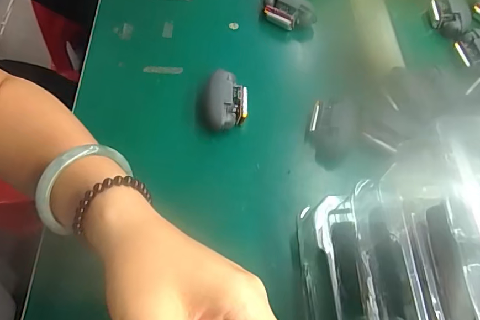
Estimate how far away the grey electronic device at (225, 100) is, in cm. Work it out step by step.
Edges: (221, 69), (221, 132)
True span ~ 6.0 cm
Span in pixels = 132 - 69 = 63 px
Focal length ~ 380 px
Depth = focal length * true span / span in pixels = 380 * 6.0 / 63 = 36.2 cm
